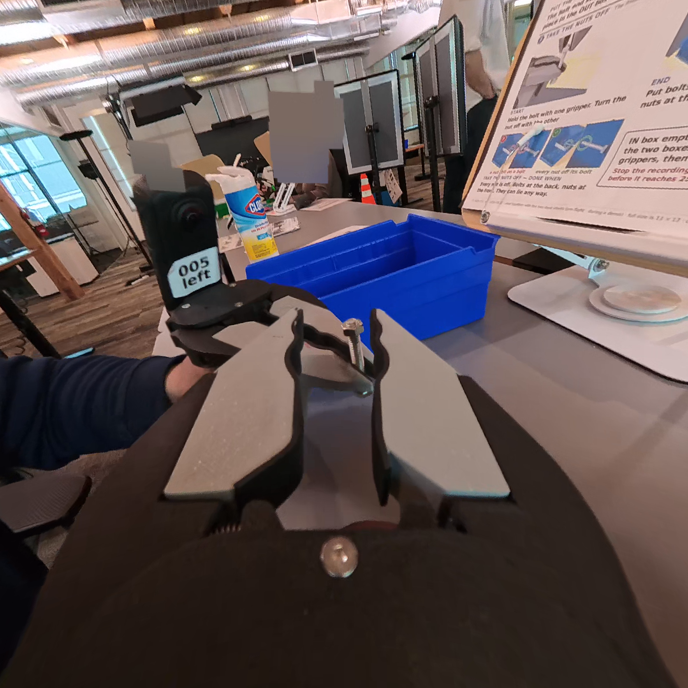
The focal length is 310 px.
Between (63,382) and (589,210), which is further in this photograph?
(63,382)

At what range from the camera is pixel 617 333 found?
0.318 m

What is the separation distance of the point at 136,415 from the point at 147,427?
0.65 inches

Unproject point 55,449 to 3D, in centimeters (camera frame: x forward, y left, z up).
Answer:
(32.4, 30.5, -11.1)

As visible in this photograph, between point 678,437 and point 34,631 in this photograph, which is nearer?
point 34,631

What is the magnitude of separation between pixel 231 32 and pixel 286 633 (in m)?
6.849

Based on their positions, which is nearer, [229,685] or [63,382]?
[229,685]

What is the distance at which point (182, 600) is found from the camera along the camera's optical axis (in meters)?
0.045

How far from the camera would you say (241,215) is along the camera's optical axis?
2.511 feet

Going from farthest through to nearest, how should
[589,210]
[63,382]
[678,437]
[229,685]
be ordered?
1. [63,382]
2. [589,210]
3. [678,437]
4. [229,685]

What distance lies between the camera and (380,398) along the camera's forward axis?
0.287 feet

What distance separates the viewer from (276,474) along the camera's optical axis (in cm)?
6.9

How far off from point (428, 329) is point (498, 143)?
22.2cm

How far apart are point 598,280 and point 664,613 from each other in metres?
0.356

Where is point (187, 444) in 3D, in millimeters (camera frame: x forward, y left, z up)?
(72, 36, -23)

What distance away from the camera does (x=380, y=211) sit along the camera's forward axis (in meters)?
1.054

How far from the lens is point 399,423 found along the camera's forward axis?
79mm

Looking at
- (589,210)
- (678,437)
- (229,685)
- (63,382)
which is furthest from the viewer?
(63,382)

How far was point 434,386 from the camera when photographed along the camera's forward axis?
90 mm

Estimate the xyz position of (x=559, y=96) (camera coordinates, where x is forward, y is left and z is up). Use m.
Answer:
(0.297, -0.201, 0.233)

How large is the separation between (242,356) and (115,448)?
0.332 metres

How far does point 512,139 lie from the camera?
33.9 cm

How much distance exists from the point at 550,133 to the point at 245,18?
259.19 inches
